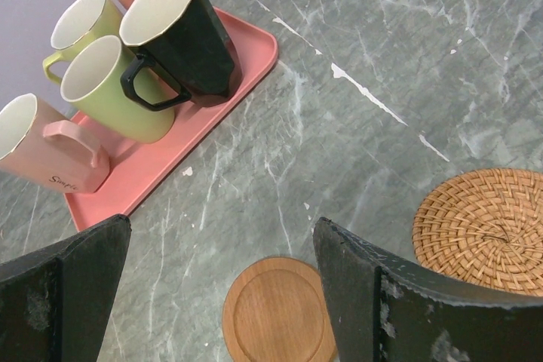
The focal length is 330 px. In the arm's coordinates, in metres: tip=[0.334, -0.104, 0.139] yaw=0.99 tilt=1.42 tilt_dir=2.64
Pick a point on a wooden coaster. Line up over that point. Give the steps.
Wooden coaster: pixel (277, 327)
Where the gripper would land: (297, 277)
Gap right in the image ≈ -0.019 m
Gap up in the image ≈ -0.033 m
Image right, in the arm's axes = (cos(yaw), sin(yaw)) = (cos(0.99), sin(0.99)) = (0.549, 0.836)
Image up, in the arm's axes = (-sin(yaw), cos(yaw)) = (-0.836, 0.549)
Move = gap right · image right + gap up · image up = -0.019 · (0.549, 0.836) + (-0.033) · (-0.836, 0.549) = (0.017, -0.034) m
New position = tip + move = (0.334, -0.104) + (0.017, -0.034) = (0.351, -0.138) m
Distance to move = √(0.017² + (-0.034)²) = 0.038 m
Lined up to begin with (within 0.02 m)? 0.038 ≥ 0.02, so no
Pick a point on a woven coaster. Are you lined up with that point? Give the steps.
Woven coaster: pixel (483, 220)
Where the gripper would land: (297, 277)
Gap right in the image ≈ 0.122 m
Gap up in the image ≈ 0.023 m
Image right, in the arm's axes = (cos(yaw), sin(yaw)) = (cos(0.99), sin(0.99)) = (0.549, 0.836)
Image up, in the arm's axes = (-sin(yaw), cos(yaw)) = (-0.836, 0.549)
Move = gap right · image right + gap up · image up = 0.122 · (0.549, 0.836) + 0.023 · (-0.836, 0.549) = (0.048, 0.115) m
New position = tip + move = (0.334, -0.104) + (0.048, 0.115) = (0.382, 0.011) m
Distance to move = √(0.048² + 0.115²) = 0.125 m
Lined up (within 0.02 m)? 0.125 ≥ 0.02, so no
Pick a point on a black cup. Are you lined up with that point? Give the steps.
Black cup: pixel (179, 41)
Where the gripper would land: (297, 277)
Gap right in the image ≈ -0.056 m
Gap up in the image ≈ 0.181 m
Image right, in the arm's axes = (cos(yaw), sin(yaw)) = (cos(0.99), sin(0.99)) = (0.549, 0.836)
Image up, in the arm's axes = (-sin(yaw), cos(yaw)) = (-0.836, 0.549)
Move = gap right · image right + gap up · image up = -0.056 · (0.549, 0.836) + 0.181 · (-0.836, 0.549) = (-0.182, 0.053) m
New position = tip + move = (0.334, -0.104) + (-0.182, 0.053) = (0.152, -0.051) m
Distance to move = √((-0.182)² + 0.053²) = 0.190 m
Lined up (within 0.02 m)? 0.190 ≥ 0.02, so no
